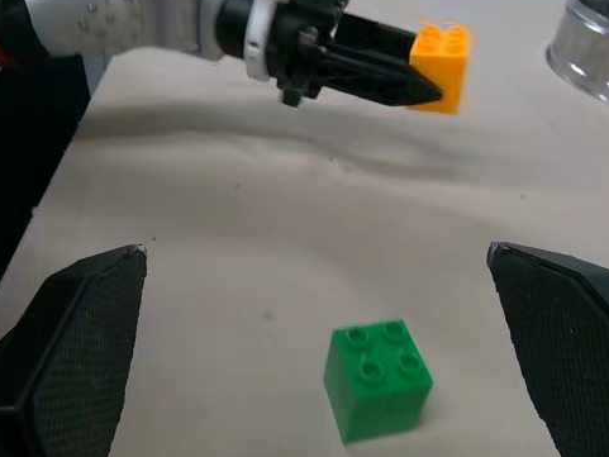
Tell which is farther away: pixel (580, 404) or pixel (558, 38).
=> pixel (558, 38)
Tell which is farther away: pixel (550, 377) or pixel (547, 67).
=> pixel (547, 67)
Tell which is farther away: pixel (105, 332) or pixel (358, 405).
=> pixel (358, 405)
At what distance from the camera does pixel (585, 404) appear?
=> approx. 7.6 cm
